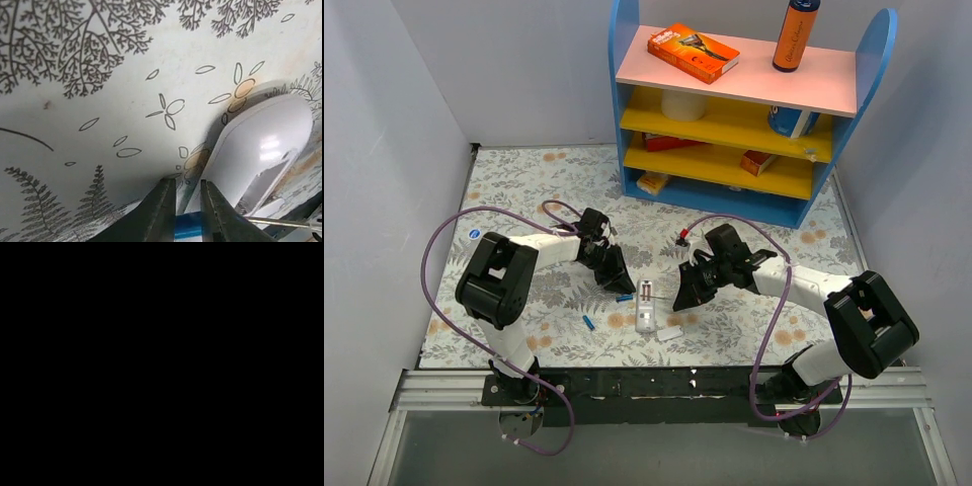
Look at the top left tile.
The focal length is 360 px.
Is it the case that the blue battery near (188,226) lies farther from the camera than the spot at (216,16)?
yes
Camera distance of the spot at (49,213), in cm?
11.5 cm
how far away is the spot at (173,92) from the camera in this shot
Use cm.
10.8 cm
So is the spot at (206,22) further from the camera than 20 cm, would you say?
no
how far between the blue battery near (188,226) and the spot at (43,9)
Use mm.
103 mm
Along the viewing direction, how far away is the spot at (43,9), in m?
0.068 m
